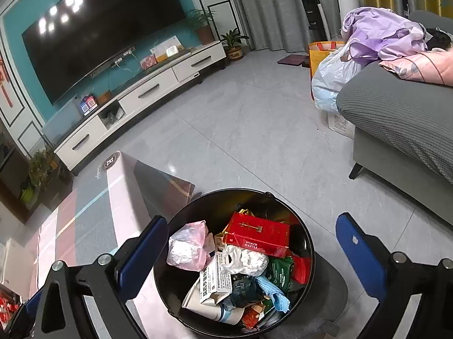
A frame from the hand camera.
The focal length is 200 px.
closer to viewer the TV stand vs the bin = bin
physical length of the red carton (cm) = 8.9
more distant of the grey sofa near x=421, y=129 / the red carton = grey sofa
